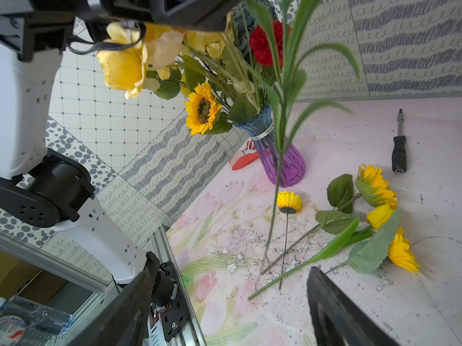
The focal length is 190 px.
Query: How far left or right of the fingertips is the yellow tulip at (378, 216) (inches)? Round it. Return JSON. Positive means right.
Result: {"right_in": 10}
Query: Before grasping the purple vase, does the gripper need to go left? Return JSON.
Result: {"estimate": false}
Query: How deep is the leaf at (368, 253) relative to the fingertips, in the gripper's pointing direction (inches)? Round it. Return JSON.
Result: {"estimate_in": 6}
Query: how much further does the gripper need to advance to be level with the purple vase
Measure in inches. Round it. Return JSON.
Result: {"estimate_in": 15}
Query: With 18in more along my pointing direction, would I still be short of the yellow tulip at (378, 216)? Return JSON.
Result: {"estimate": false}
